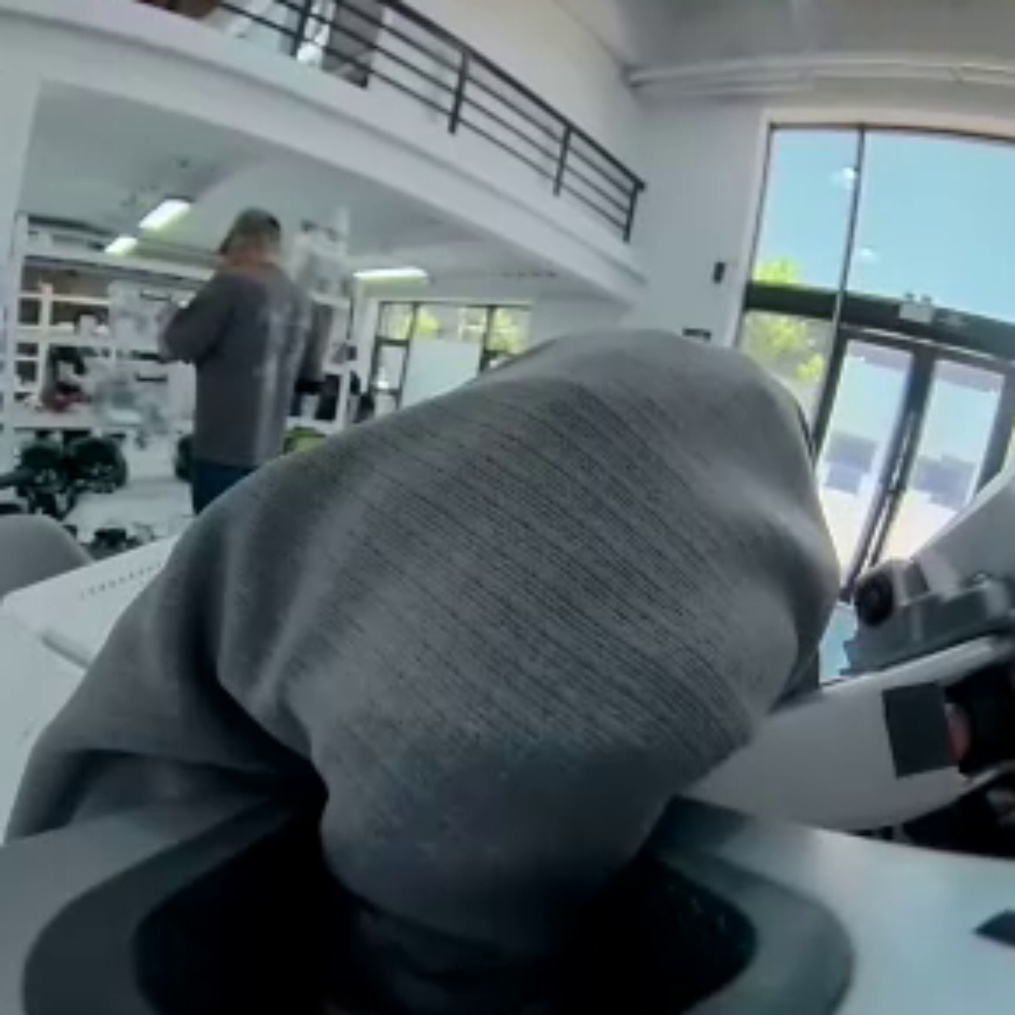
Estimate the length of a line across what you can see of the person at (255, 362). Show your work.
Actual size ≈ 39.5 cm
Opposite edges: (180, 362), (299, 362)
Apparent size = 299 - 180 = 119 px
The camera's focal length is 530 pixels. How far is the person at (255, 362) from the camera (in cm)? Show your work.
Depth = focal length · actual size / apparent size = 530 · 39.5 / 119 = 175.9 cm
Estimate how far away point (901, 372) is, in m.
3.797
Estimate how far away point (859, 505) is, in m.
4.137
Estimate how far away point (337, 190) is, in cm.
345.8
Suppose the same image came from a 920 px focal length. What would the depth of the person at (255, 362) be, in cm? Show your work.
Depth = focal length · actual size / apparent size = 920 · 39.5 / 119 = 305.4 cm
